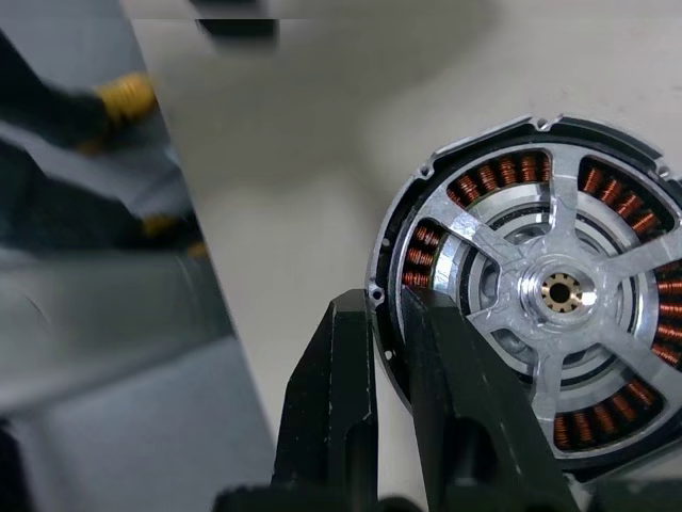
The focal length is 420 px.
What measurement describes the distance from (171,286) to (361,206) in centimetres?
21.8

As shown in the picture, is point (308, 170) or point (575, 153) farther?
point (308, 170)

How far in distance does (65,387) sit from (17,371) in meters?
0.027

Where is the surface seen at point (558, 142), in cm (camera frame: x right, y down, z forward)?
(5.4, -2.8, 10.2)

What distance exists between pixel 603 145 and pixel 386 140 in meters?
0.070

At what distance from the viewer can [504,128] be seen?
0.101 m

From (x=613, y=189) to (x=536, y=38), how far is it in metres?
0.078

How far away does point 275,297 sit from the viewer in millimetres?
150

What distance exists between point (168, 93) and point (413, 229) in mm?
116

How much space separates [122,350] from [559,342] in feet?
0.871

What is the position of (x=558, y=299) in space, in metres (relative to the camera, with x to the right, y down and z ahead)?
(0.050, 0.010, 0.095)

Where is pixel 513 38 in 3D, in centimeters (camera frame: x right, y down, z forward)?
(6.3, -7.8, 14.9)

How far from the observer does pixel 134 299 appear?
0.290m

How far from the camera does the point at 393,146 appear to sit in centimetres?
15.0

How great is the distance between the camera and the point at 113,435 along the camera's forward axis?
0.838 m

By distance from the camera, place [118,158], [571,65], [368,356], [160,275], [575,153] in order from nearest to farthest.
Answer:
[368,356], [575,153], [571,65], [160,275], [118,158]

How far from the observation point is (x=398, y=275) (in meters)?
0.101

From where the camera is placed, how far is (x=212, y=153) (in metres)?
0.157

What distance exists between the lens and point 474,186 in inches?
4.16

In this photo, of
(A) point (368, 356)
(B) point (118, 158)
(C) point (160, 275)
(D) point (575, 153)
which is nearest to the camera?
(A) point (368, 356)

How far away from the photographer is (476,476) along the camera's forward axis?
0.061 m

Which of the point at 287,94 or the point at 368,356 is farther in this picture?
the point at 287,94
